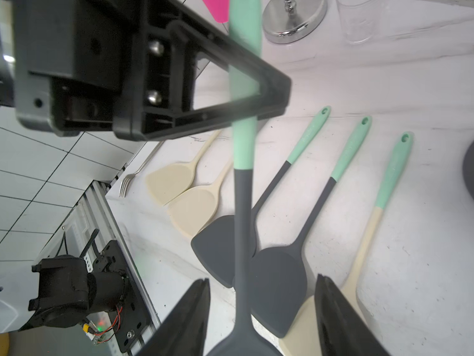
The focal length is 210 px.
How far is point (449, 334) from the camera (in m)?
0.229
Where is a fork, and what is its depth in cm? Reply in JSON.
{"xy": [128, 177], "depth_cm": 52.5}
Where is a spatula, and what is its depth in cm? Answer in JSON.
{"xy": [299, 344], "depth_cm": 25.7}
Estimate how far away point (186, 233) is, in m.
0.367
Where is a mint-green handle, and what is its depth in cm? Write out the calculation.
Location: (356, 139)
Opposite edges: (333, 178), (369, 116)
Apparent size = √((369 - 333)² + (178 - 116)²) = 72 px
Actual size ≈ 11.2 cm
Depth = focal length × actual size / apparent size = 210 × 11.2 / 72 = 32.7 cm
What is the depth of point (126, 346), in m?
0.369
